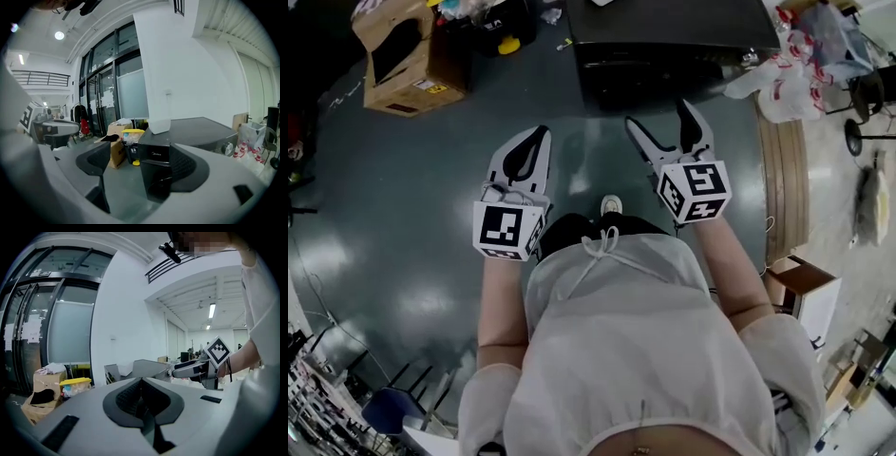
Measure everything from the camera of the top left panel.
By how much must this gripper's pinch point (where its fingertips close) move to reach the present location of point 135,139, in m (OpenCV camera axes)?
(-0.069, 0.368, 0.820)

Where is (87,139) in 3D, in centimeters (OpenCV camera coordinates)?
(-209.3, 112.9, 203.5)

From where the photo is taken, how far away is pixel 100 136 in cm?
225.1

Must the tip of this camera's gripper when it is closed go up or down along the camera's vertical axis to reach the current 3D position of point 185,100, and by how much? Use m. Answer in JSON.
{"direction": "up", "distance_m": 0.236}

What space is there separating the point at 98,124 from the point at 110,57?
2351 millimetres

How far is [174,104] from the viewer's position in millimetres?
1052

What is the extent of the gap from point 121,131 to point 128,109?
2.263 feet

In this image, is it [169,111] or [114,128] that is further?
[114,128]

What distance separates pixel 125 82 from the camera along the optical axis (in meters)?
1.700

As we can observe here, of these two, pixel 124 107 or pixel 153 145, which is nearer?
pixel 153 145

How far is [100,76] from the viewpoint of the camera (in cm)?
199.6

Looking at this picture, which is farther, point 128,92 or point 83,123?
point 83,123

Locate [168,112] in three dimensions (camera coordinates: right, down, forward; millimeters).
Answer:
(481, 24, 1099)

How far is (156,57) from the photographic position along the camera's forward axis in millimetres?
1043

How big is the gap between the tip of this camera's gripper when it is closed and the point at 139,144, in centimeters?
25.9

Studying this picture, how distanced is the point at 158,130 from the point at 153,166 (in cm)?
21.8

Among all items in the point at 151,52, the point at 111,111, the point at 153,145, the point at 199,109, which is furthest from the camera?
the point at 111,111

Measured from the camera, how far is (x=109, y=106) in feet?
6.379

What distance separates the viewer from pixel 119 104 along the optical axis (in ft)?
5.936

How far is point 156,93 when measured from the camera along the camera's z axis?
3.714ft

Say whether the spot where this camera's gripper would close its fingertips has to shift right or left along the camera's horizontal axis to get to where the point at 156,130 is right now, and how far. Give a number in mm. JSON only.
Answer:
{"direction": "right", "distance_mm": 109}

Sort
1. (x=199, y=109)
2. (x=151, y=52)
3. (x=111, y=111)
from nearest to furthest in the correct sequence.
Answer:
1. (x=199, y=109)
2. (x=151, y=52)
3. (x=111, y=111)

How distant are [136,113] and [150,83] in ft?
2.745

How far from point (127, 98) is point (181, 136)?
1600 mm

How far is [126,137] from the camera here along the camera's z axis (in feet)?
3.160

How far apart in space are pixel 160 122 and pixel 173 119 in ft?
2.662

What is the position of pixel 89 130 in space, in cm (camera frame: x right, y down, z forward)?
(-204.1, 78.3, 217.2)
